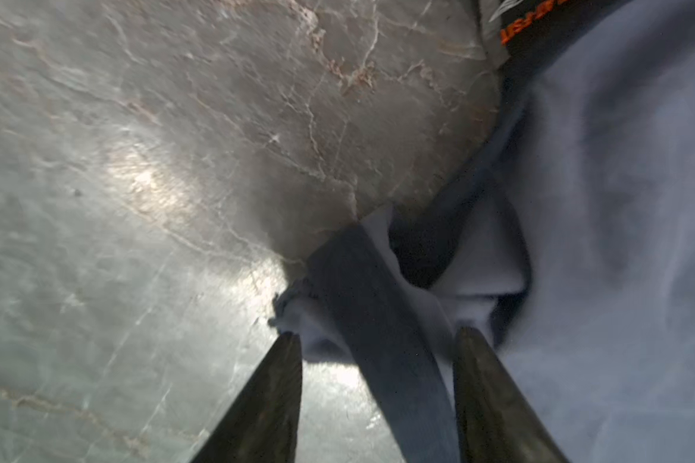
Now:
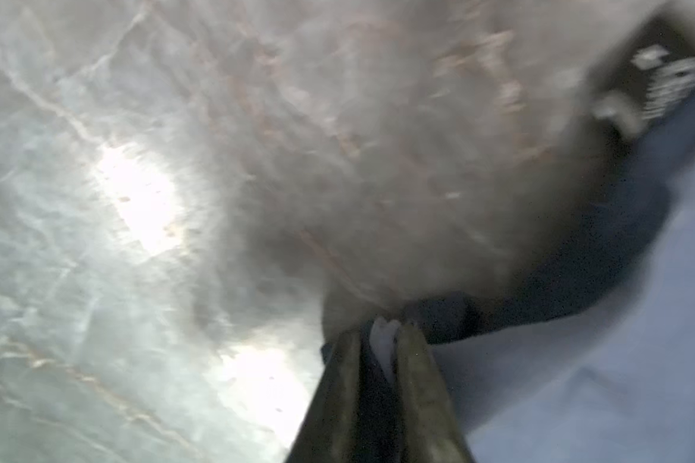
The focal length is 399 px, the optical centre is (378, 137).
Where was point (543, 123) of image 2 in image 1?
[356, 44]
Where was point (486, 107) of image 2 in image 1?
[285, 40]
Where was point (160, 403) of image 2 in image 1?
[39, 383]
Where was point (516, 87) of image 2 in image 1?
[310, 14]
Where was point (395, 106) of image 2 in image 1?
[184, 61]
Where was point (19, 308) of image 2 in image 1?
out of view
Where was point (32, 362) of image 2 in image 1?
out of view
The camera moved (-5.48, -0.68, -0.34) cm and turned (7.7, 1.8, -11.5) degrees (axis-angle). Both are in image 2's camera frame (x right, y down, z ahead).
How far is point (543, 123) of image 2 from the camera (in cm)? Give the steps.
In image 1: (356, 44)
Lens distortion: small
Corrected for the turn = (356, 44) rotated by (-7.7, -1.8, 11.5) degrees = (357, 95)
Disparity in x = 357 - 543 = -186 px
Pixels from centre = 357 - 378 = -21 px
Depth = (focal length * move right - pixels from centre * move ahead) / disparity = (399 * (-5.48) - (-21) * (-0.34)) / (-186) = (-2186.52 - 7.14) / (-186) = -2193.66 / (-186) = 11.8 cm
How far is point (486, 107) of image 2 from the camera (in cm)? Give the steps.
In image 1: (285, 40)
Lens distortion: small
Corrected for the turn = (285, 40) rotated by (-7.7, -1.8, 11.5) degrees = (290, 77)
Disparity in x = 290 - 486 = -196 px
Pixels from centre = 290 - 378 = -88 px
Depth = (focal length * move right - pixels from centre * move ahead) / disparity = (399 * (-5.48) - (-88) * (-0.34)) / (-196) = (-2186.52 - 29.92) / (-196) = -2216.44 / (-196) = 11.3 cm
